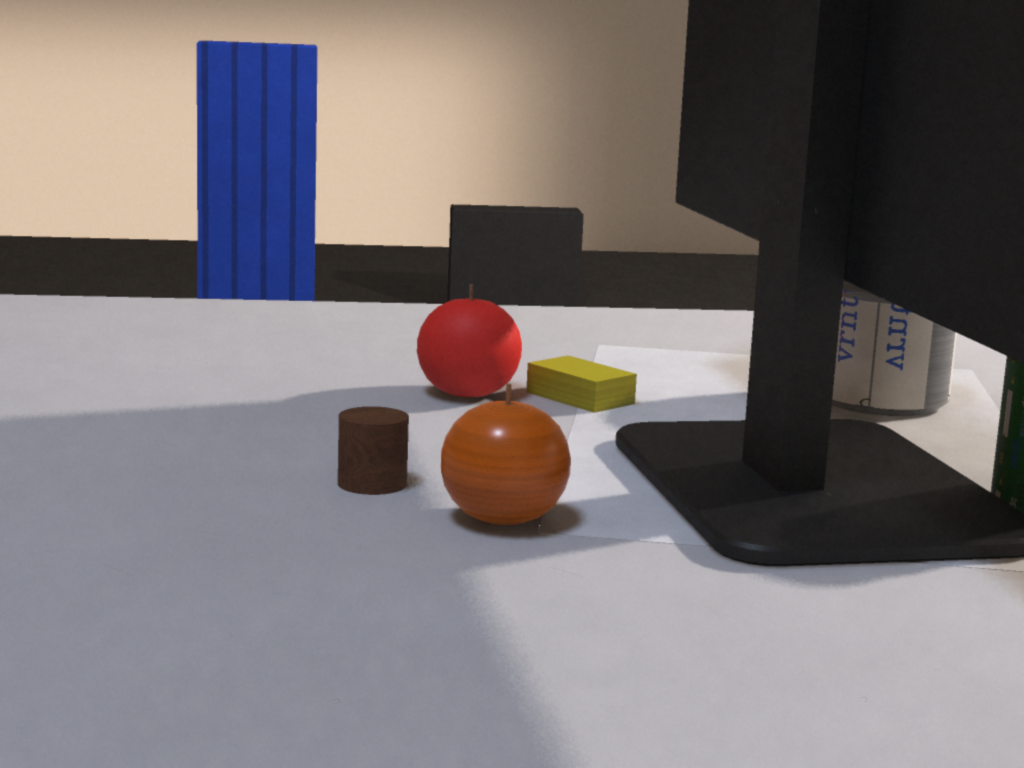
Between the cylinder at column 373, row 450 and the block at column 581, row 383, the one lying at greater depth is the block.
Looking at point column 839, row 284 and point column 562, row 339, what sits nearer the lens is point column 839, row 284.
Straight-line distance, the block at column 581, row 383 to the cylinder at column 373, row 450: 8.7 in.
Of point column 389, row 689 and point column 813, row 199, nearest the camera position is point column 389, row 689.
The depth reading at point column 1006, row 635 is 27.0 in.
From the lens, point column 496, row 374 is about 39.9 in away.
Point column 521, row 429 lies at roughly 30.4 in from the camera.
